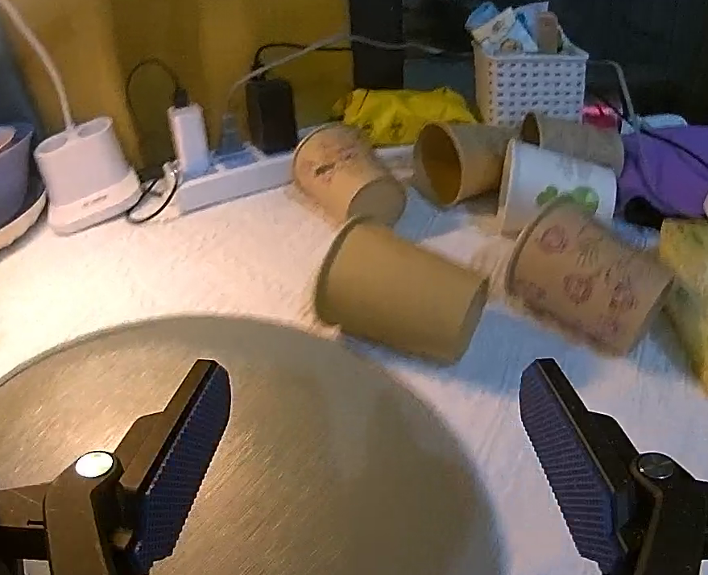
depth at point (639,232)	343 millimeters.
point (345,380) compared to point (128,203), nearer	Point (345,380).
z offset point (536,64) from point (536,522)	202 millimeters.
